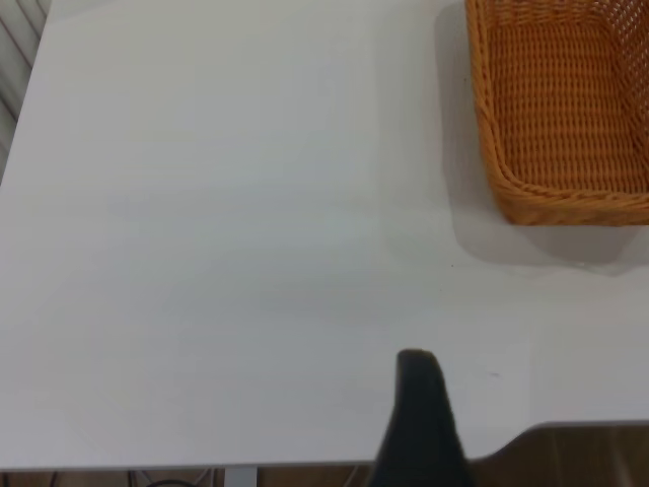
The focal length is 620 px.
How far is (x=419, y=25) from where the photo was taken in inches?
25.05

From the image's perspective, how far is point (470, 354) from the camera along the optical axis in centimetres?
48.1

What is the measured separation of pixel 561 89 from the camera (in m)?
0.581

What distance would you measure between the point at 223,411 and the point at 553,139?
0.365 metres

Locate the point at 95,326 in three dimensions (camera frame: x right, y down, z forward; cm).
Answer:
(-18.6, 6.0, 49.4)

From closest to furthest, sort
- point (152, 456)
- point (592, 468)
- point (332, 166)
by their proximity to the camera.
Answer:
point (152, 456), point (332, 166), point (592, 468)

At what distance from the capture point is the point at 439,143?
0.570 meters

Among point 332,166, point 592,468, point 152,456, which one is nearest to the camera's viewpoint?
point 152,456

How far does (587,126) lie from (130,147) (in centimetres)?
41.4

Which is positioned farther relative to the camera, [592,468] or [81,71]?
[592,468]

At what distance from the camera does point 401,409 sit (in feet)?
0.333

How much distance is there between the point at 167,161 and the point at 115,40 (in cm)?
16.2

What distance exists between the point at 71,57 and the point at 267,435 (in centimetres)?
42.1

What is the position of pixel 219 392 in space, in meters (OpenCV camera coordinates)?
(-0.084, 0.107, 0.469)

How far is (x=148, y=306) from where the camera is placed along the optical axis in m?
0.501

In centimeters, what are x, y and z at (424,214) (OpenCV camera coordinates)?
(8.1, -3.2, 53.8)

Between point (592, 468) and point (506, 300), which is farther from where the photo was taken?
point (592, 468)

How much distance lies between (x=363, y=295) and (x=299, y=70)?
0.806 ft

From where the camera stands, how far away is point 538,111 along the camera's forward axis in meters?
0.570

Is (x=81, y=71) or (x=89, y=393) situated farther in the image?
(x=81, y=71)

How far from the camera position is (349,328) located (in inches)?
19.34

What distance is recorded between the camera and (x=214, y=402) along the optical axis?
1.528ft

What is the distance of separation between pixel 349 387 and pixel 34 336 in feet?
0.816
